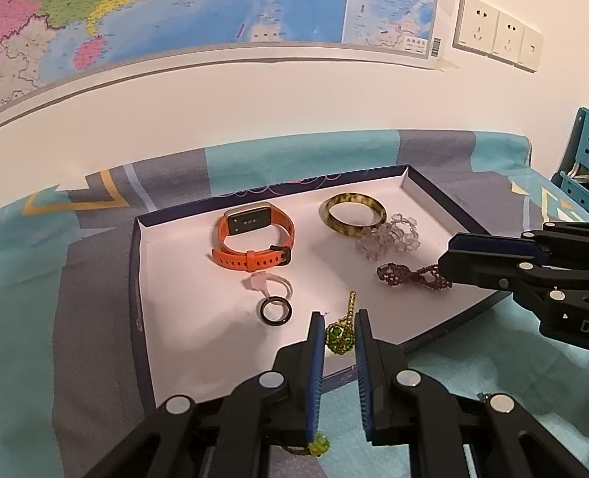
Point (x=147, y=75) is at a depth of 26cm.
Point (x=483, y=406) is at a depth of 6cm.
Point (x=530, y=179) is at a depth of 41cm.
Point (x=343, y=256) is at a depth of 26cm.
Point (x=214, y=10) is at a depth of 23cm.
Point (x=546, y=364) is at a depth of 17cm.
